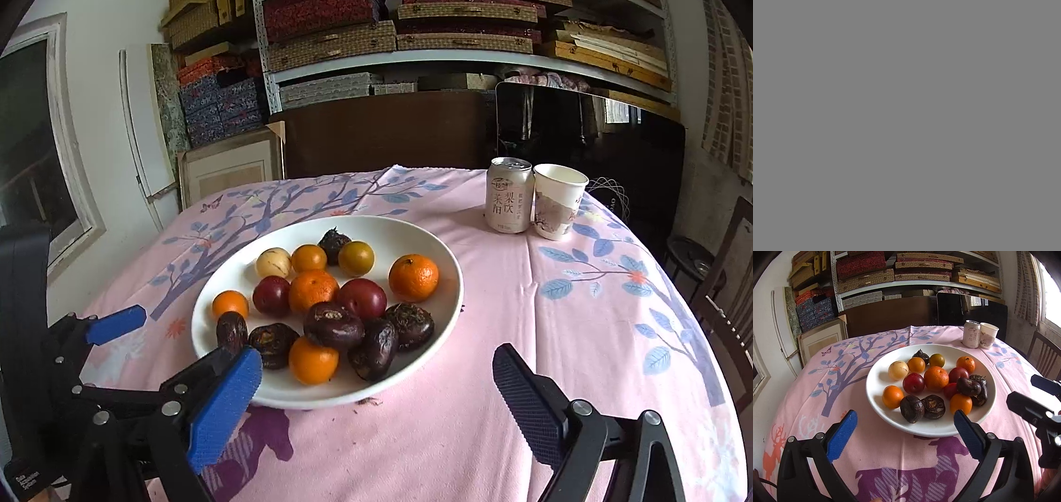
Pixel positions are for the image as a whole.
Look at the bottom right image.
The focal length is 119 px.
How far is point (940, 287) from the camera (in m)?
0.911
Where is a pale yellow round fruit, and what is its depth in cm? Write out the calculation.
Position in the image: (897, 370)
Edge pixels: (890, 378), (905, 363)
Size in pixels = √((905 − 890)² + (378 − 363)²) = 21 px
Physical size ≈ 4.4 cm
Distance from the camera = focal length × physical size ÷ size in pixels = 119 × 4.4 ÷ 21 = 24.9 cm
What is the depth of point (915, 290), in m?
0.946
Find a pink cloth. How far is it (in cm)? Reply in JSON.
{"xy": [887, 453], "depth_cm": 14.3}
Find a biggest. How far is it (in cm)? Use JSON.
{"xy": [936, 378], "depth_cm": 19.5}
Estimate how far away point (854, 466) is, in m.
0.125
